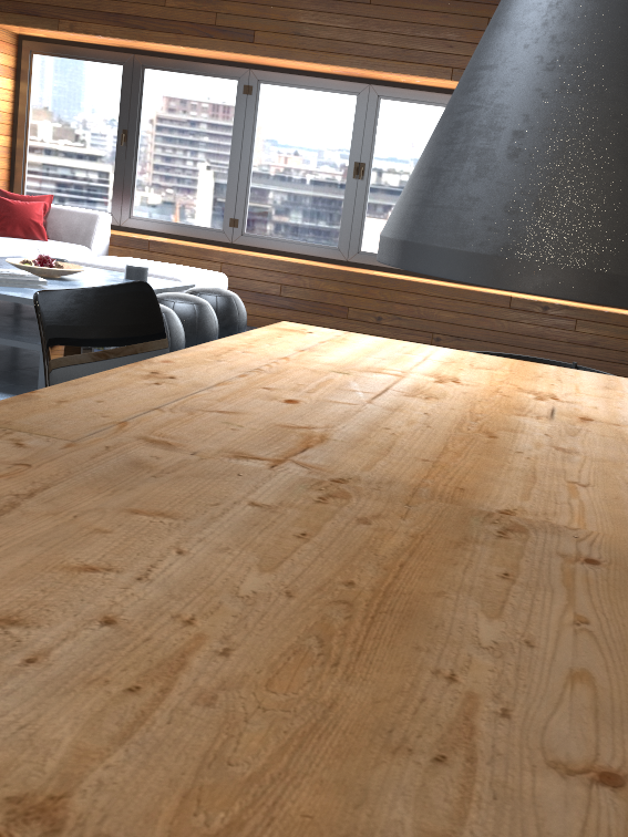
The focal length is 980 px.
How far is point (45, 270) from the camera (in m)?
5.088
